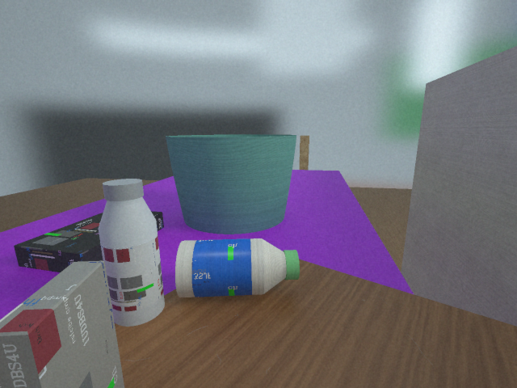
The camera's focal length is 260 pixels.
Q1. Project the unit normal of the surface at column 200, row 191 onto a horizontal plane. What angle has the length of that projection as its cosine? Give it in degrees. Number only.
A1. 8

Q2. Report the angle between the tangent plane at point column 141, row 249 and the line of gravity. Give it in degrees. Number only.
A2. 0

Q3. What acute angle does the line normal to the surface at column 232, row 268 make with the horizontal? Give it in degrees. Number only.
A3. 25

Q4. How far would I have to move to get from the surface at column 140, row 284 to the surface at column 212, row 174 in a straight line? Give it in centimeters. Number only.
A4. 21

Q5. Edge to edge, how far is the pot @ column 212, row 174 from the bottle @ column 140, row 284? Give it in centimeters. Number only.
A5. 16

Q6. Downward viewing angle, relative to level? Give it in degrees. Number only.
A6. 14

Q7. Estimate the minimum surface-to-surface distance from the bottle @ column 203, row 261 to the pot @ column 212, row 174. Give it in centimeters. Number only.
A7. 13

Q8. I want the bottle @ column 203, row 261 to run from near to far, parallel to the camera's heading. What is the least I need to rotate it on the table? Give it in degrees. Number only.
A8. 87

